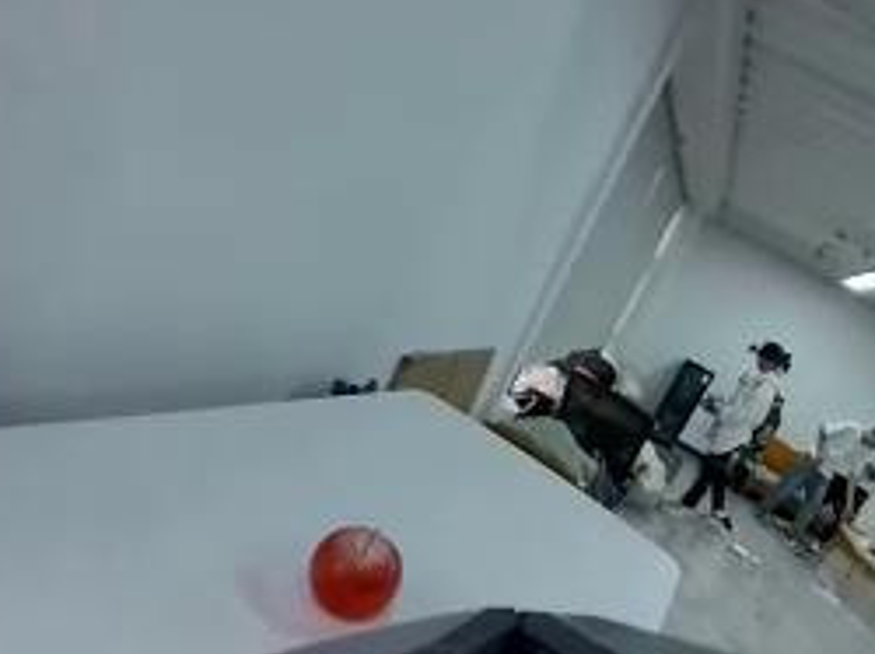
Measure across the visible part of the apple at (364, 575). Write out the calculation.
Real span: about 7.5 cm
Edges: (309, 575), (400, 575)
Apparent span = 400 - 309 = 91 px
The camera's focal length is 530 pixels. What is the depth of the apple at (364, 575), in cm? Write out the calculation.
Depth = focal length * real span / apparent span = 530 * 7.5 / 91 = 43.7 cm
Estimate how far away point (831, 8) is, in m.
1.78
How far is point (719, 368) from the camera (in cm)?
525.7
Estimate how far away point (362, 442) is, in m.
0.73
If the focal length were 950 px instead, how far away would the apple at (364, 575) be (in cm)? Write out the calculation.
Depth = focal length * real span / apparent span = 950 * 7.5 / 91 = 78.3 cm
